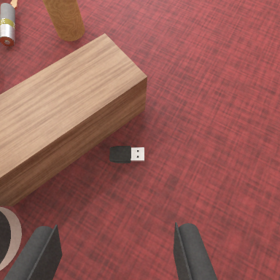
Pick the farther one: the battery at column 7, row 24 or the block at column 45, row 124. The battery, it's more distant.
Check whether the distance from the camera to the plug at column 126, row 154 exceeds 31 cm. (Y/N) N.
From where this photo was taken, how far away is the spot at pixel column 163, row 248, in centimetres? I'd say 16.3 cm.
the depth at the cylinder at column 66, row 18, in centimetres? 20.5 cm from the camera.
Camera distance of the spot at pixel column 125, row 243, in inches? Maybe 6.4 in.
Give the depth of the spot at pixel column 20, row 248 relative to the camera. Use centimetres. Looks like 16.1 cm.
